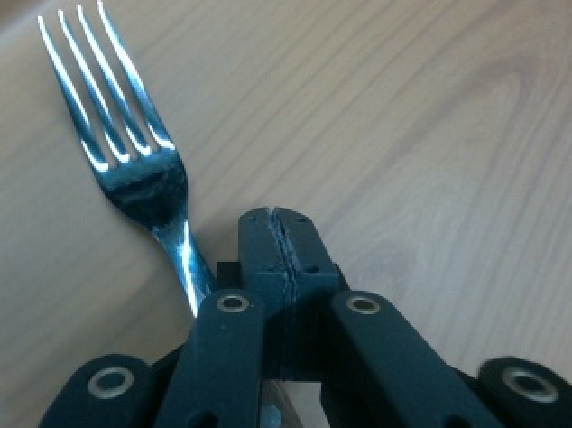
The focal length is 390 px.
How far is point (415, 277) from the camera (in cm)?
12.0
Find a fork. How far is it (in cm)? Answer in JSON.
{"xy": [143, 183], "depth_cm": 11.2}
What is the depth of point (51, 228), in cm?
10.6
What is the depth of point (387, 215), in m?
0.124
